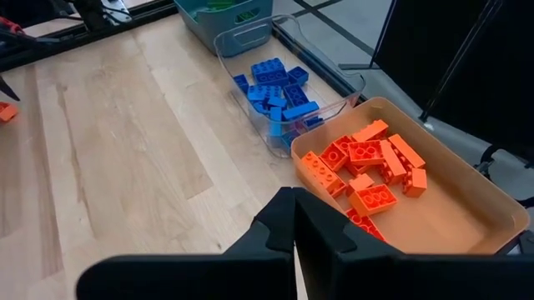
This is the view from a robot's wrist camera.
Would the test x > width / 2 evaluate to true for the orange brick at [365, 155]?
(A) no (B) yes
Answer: B
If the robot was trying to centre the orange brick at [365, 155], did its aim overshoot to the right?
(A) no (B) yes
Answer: A
